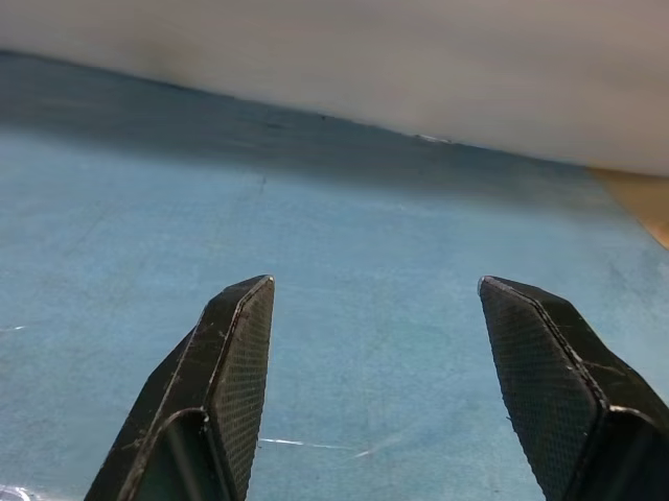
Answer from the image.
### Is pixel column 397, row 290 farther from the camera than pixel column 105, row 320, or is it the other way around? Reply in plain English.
Pixel column 397, row 290 sits farther back.

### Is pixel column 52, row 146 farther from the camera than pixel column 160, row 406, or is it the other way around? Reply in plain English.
Pixel column 52, row 146 sits farther back.

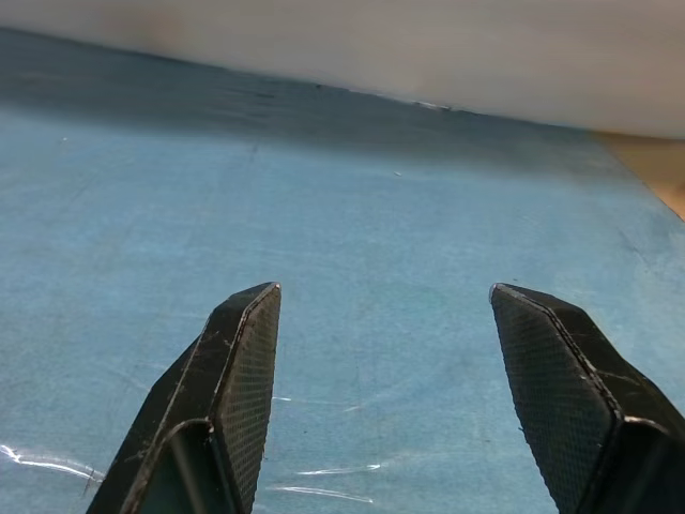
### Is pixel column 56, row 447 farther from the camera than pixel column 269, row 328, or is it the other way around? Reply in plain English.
Pixel column 56, row 447 sits farther back.

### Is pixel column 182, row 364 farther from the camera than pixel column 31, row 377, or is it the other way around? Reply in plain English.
Pixel column 31, row 377 sits farther back.

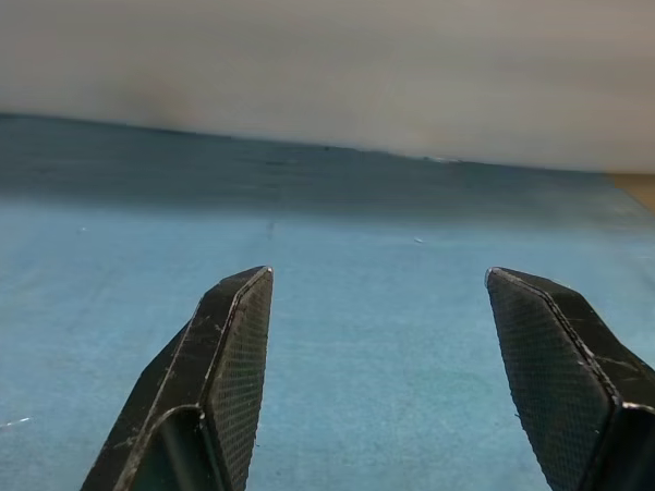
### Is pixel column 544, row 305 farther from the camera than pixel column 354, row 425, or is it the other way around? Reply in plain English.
Pixel column 354, row 425 sits farther back.

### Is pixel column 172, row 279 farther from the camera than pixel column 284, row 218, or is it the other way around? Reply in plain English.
Pixel column 284, row 218 sits farther back.

